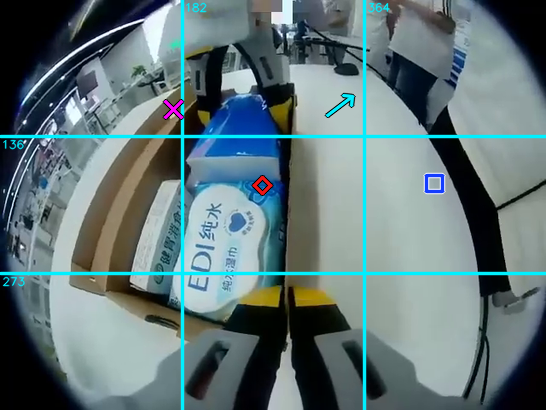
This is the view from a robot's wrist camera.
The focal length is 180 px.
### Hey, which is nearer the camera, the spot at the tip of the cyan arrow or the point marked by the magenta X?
the point marked by the magenta X

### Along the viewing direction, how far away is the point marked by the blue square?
0.217 m

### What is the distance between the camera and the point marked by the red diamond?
0.168 m

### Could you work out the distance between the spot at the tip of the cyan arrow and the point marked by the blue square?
0.283 m

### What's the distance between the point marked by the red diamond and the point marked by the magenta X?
0.250 m

